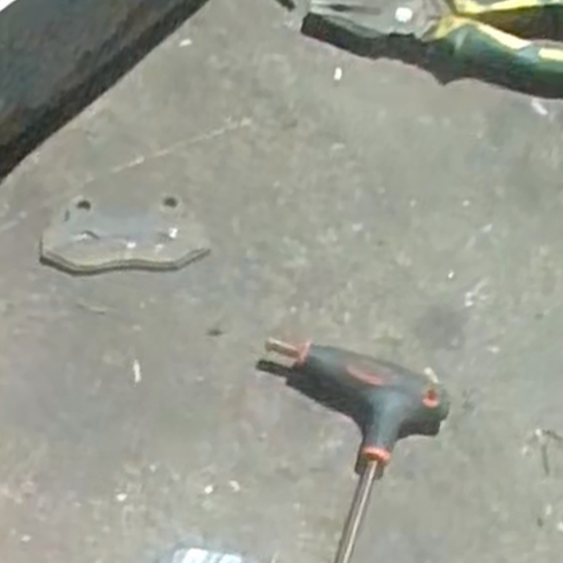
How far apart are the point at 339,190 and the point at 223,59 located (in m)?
0.094

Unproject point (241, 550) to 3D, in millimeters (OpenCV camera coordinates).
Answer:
(-16, 104, 387)

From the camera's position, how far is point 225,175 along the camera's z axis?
47.5 centimetres

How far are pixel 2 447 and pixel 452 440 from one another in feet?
0.603

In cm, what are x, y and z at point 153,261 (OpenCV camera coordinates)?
(-5.7, -0.9, 44.9)

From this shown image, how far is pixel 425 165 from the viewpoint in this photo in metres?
0.483

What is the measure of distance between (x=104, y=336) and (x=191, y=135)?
4.47 inches

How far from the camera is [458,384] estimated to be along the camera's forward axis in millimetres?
428

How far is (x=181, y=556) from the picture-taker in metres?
0.384

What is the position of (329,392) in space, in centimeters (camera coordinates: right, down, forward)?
(2.0, 4.6, 41.6)

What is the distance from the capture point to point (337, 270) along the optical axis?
0.452 m

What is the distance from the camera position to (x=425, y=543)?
391mm

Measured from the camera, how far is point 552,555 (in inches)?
15.57

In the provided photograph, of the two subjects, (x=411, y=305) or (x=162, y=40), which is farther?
(x=162, y=40)

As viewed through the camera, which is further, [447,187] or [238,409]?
[447,187]

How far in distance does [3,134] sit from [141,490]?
168mm

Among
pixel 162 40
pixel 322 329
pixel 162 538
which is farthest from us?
pixel 162 40

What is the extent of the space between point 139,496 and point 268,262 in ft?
0.396

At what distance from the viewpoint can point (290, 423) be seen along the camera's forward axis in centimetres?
41.6

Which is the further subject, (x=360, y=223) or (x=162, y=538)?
(x=360, y=223)

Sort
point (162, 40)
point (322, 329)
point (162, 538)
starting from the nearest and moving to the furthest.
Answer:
point (162, 538) < point (322, 329) < point (162, 40)

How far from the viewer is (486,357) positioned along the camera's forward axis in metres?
0.435

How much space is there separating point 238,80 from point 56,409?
0.622 feet
